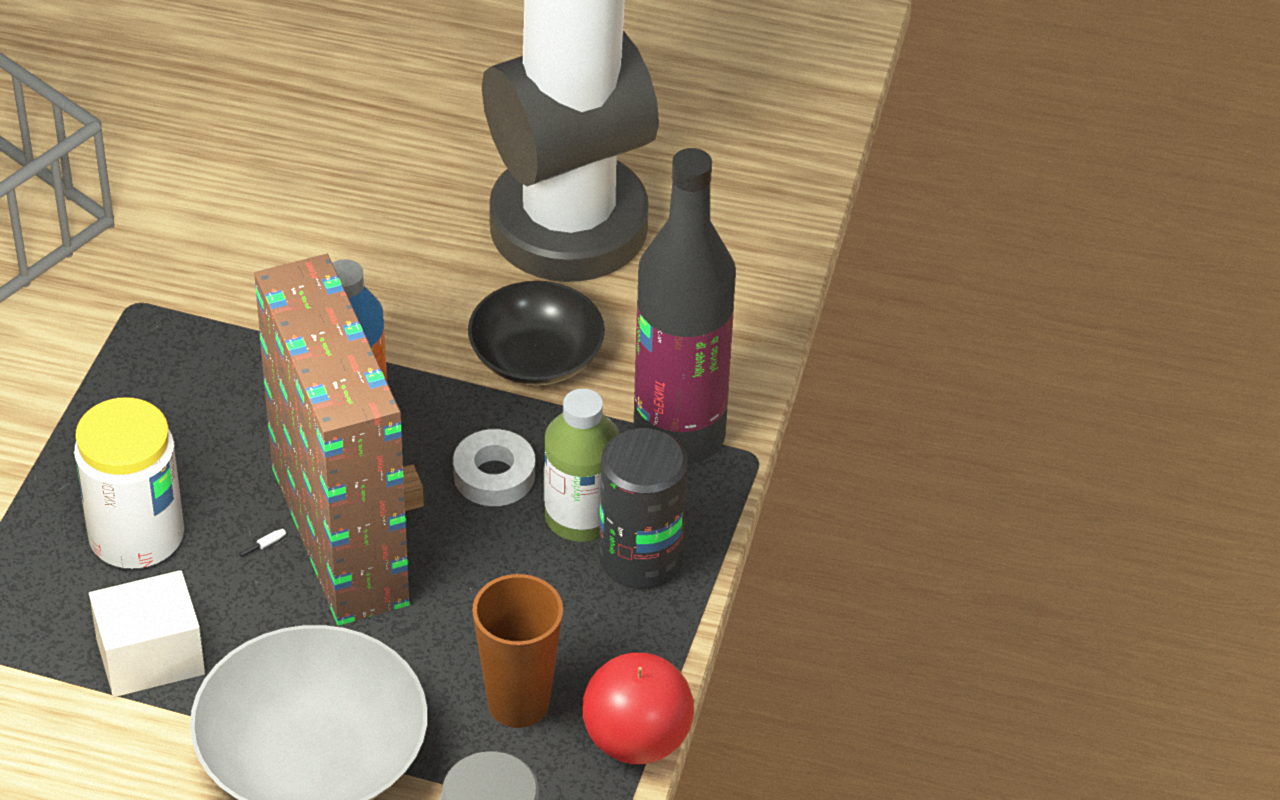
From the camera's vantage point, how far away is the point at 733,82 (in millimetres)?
2949

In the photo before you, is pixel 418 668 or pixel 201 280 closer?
pixel 418 668

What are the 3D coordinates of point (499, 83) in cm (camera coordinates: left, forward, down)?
(11.5, 267.8, -26.0)

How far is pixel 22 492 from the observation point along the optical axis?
2.60 meters

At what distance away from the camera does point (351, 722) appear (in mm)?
2448

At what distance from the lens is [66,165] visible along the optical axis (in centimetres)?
279.6

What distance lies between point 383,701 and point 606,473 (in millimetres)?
240

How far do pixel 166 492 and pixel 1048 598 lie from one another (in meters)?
1.20

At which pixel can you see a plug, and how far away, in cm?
(264, 542), 256.2 cm

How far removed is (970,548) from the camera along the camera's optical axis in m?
3.44

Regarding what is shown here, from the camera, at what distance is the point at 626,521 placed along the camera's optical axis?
8.159ft

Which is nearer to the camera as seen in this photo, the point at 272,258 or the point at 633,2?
the point at 272,258

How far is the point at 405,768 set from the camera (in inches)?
93.17

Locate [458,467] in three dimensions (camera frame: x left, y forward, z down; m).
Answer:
(0.145, 2.603, 0.054)

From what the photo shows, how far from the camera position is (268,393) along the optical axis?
2542 millimetres

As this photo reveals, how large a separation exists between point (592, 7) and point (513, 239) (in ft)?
0.87

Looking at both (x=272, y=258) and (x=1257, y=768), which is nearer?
(x=272, y=258)

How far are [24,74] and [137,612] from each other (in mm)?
552
